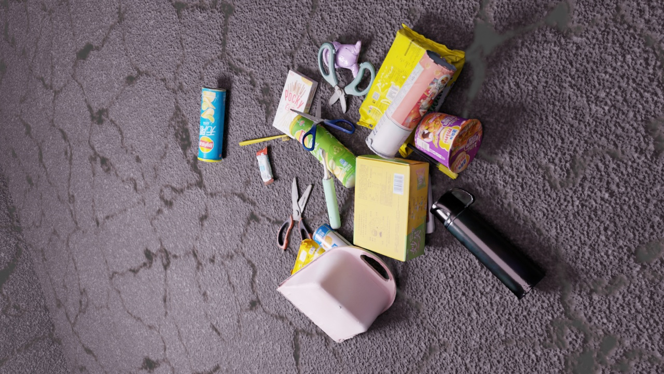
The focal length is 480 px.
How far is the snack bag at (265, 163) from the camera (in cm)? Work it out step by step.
Edge pixels: (261, 149), (268, 184)
Real size across the view ≈ 9.9 cm
Apparent size = √((268 − 261)² + (184 − 149)²) = 36 px
Distance from the camera = focal length × real size / apparent size = 480 × 9.9 / 36 = 132.0 cm
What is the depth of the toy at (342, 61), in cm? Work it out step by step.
Edge pixels: (322, 55), (359, 55)
Real size across the view ≈ 8.6 cm
Apparent size = 359 − 322 = 37 px
Distance from the camera = focal length × real size / apparent size = 480 × 8.6 / 37 = 111.6 cm
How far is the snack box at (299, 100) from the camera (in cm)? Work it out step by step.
Edge pixels: (303, 75), (285, 134)
Real size across the view ≈ 15.9 cm
Apparent size = √((303 − 285)² + (134 − 75)²) = 62 px
Distance from the camera = focal length × real size / apparent size = 480 × 15.9 / 62 = 123.1 cm
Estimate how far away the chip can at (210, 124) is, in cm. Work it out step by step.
Edge pixels: (214, 88), (209, 161)
Real size across the view ≈ 21.5 cm
Apparent size = √((214 − 209)² + (161 − 88)²) = 73 px
Distance from the camera = focal length × real size / apparent size = 480 × 21.5 / 73 = 141.4 cm
